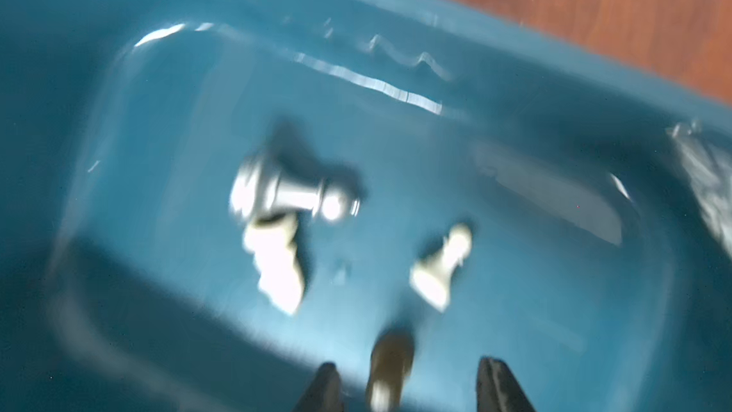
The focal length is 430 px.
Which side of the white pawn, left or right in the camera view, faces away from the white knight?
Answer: right
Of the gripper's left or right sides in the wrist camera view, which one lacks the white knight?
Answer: right
